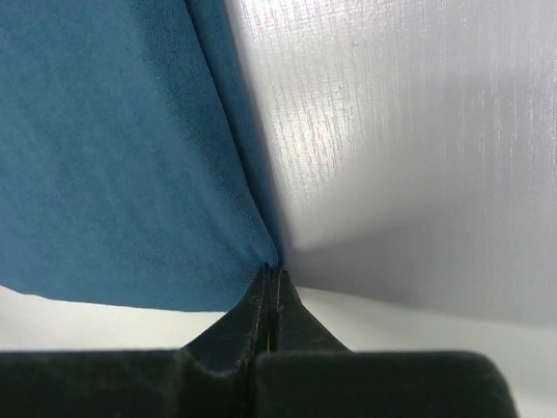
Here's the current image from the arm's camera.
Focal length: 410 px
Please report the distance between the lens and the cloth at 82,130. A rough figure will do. 6 inches.
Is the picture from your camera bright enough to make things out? Yes, it's bright enough
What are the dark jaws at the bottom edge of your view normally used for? Gripping and holding things
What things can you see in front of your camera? A piece of blue fabric, a pale smooth surface and the dark tips of a gripper.
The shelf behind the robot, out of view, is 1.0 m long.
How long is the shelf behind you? 1.0 m
